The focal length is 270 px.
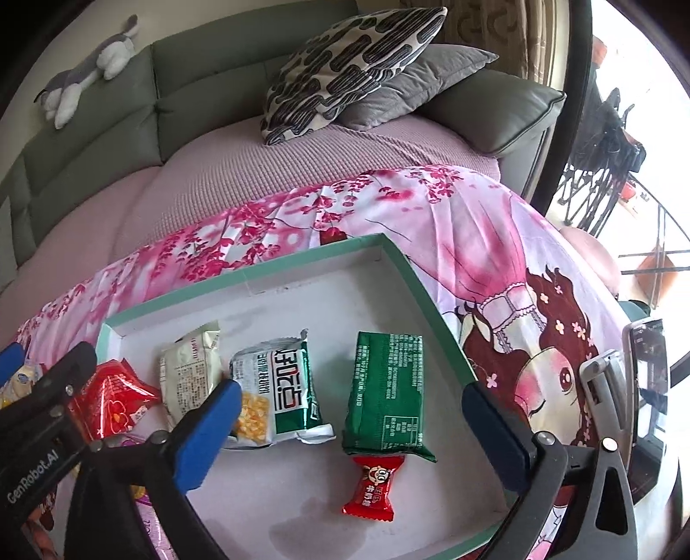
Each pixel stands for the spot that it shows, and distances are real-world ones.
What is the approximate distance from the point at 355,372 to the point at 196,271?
0.645 ft

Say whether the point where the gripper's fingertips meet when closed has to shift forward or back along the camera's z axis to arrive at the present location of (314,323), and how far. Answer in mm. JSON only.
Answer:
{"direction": "forward", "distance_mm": 70}

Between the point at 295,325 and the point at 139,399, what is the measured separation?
5.62 inches

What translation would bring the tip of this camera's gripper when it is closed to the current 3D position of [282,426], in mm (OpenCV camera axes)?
(-37, 29, -1)

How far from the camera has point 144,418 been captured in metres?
0.153

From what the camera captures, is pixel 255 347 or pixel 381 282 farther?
pixel 381 282

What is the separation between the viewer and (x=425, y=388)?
162 millimetres

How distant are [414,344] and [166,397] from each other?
17.4cm

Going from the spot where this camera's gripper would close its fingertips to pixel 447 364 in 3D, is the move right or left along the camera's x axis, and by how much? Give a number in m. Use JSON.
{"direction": "right", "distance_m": 0.062}

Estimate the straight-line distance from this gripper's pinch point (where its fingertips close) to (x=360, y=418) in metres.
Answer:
0.025

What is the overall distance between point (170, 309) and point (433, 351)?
0.726ft

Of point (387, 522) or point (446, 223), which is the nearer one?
point (387, 522)

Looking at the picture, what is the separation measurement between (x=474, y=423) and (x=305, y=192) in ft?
1.019

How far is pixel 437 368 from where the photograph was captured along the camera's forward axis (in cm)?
16.6

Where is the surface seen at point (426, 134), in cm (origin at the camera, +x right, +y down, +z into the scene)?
(14.8, -33.1, 42.4)

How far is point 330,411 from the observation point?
0.523 feet

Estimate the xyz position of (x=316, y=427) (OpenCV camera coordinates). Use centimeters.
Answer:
(-1.8, 6.6, 12.9)

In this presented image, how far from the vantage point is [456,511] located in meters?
0.113

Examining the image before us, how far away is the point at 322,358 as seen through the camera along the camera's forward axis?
182mm

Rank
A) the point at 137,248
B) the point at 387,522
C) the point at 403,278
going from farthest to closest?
the point at 137,248
the point at 403,278
the point at 387,522

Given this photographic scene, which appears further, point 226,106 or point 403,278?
point 226,106

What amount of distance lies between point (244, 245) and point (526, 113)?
1.896 ft

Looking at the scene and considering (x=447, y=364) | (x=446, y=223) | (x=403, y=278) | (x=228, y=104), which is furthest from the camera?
(x=228, y=104)

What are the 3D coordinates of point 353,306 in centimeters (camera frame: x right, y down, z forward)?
(0.3, 0.2, 20.6)

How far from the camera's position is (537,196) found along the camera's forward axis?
0.821 metres

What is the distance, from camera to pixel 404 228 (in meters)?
0.262

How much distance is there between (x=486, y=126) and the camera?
0.384 m
